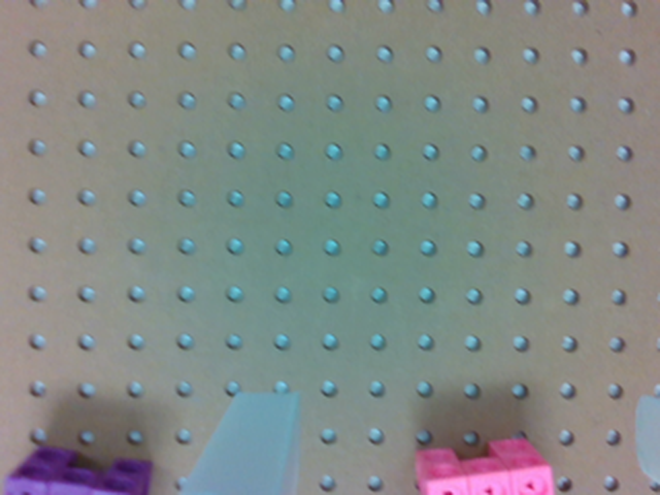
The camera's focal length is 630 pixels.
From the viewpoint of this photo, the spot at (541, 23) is 0.329 m away.
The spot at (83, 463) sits 0.333 m from the camera.
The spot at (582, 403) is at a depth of 0.337 m.
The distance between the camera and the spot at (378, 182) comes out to 0.330 m.
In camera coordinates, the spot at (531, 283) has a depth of 0.334 m.
